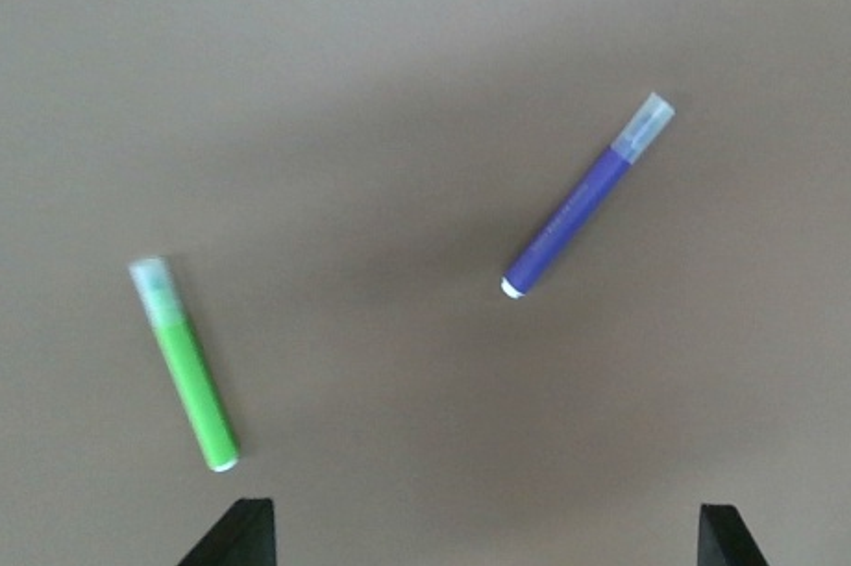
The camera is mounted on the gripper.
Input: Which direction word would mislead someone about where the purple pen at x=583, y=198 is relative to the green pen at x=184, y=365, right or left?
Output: Left.
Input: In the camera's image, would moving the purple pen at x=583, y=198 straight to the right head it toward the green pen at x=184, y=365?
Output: No.
